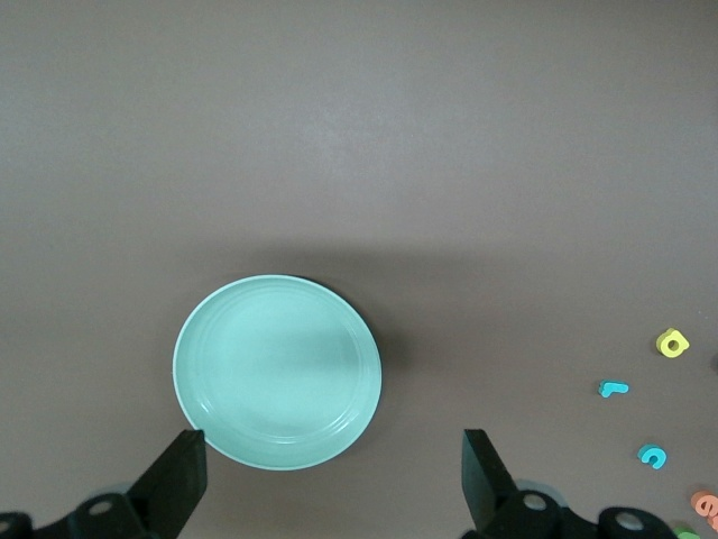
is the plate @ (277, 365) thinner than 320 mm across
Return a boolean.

True

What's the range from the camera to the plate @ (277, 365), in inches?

17.0

